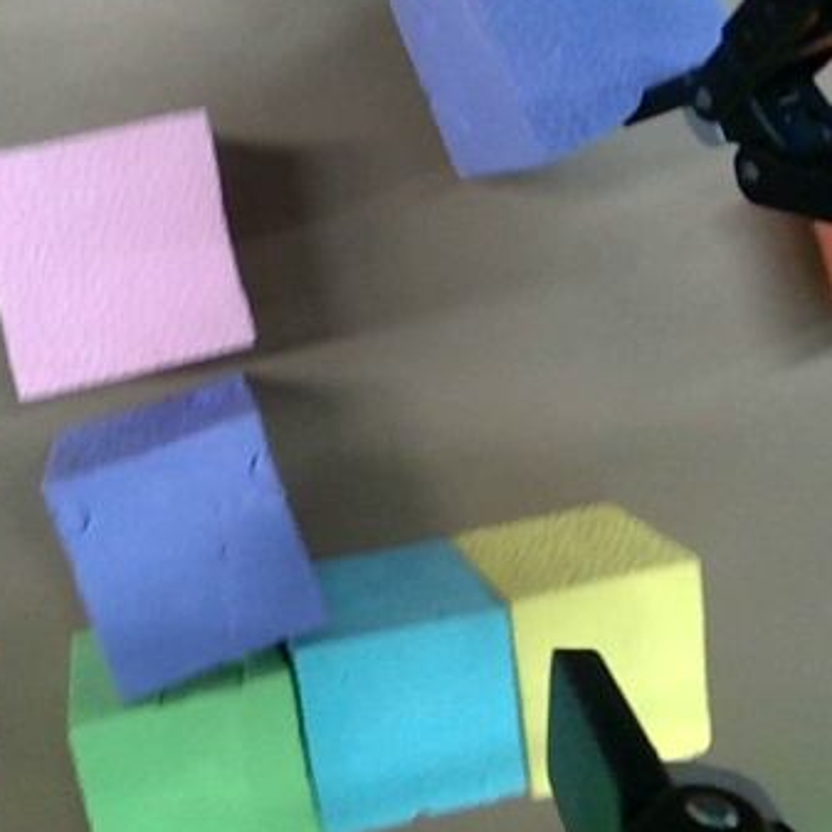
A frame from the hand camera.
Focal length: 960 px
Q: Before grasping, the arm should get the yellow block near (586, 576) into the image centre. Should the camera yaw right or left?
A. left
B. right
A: B
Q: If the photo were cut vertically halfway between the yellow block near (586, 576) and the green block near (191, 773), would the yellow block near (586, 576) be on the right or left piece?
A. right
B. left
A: A
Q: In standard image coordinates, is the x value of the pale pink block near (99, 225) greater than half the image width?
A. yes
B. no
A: B
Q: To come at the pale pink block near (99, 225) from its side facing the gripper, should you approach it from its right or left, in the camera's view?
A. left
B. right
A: B
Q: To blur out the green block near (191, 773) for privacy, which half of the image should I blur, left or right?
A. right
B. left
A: B
